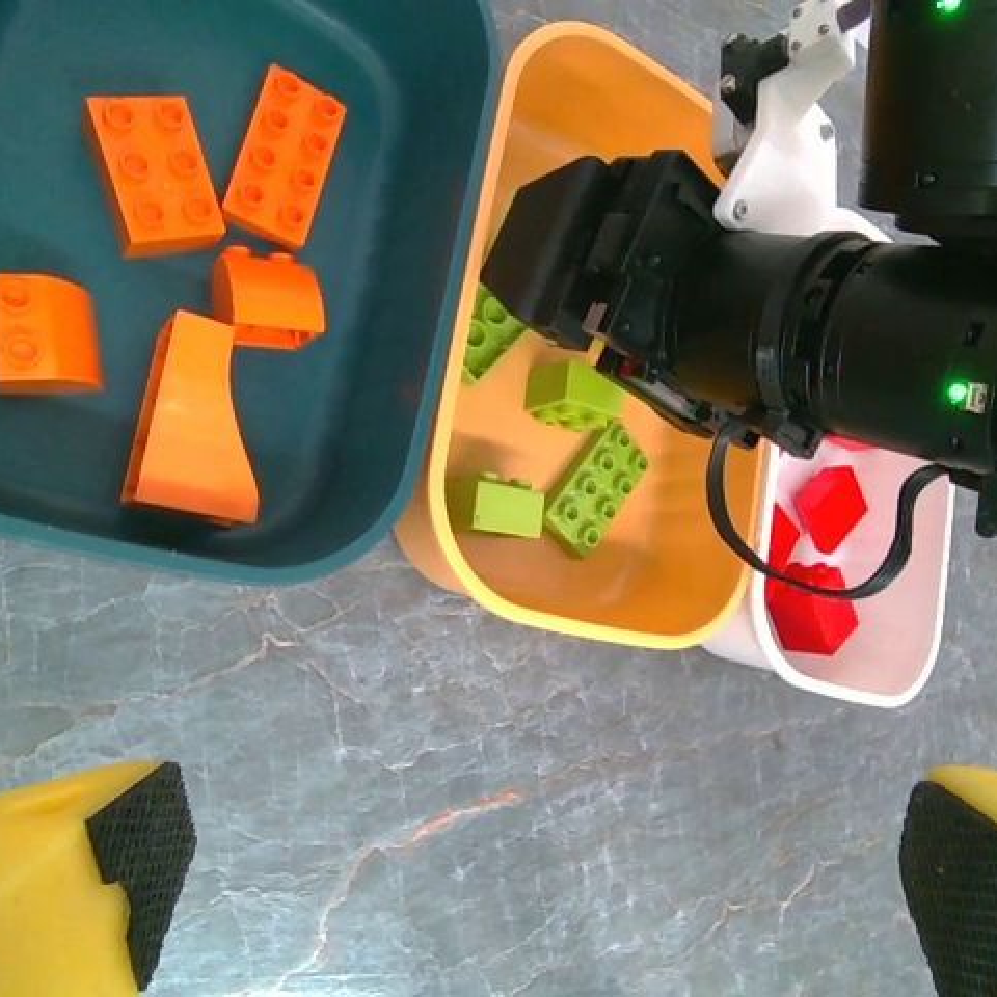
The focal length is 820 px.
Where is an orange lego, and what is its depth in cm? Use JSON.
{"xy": [142, 136], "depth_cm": 27.0}
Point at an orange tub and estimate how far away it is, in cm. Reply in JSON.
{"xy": [584, 94], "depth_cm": 36.4}
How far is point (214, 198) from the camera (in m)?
0.302
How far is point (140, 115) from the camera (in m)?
0.270
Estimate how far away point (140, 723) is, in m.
0.279
